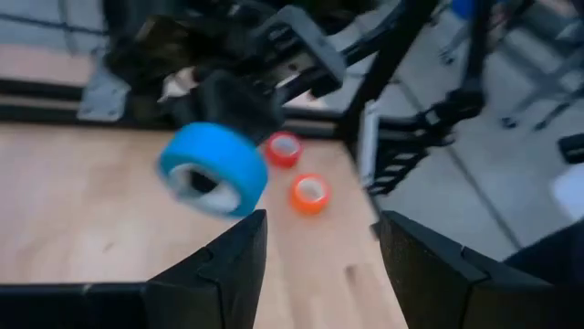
How far forward along the tool axis does the orange tape roll located at (311,190) sit relative to the gripper's fingertips?
(A) 58.3 cm
(B) 32.4 cm
(B) 32.4 cm
